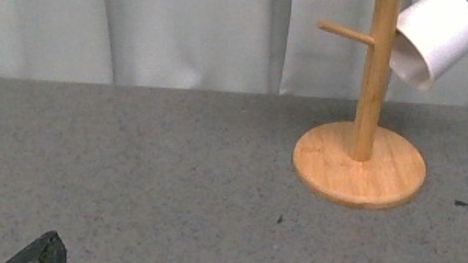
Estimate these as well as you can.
Quick check: is the cup less than 1.6 inches wide? True or false? false
Which way sideways should the cup move so that it sits halfway across the photo horizontally? left
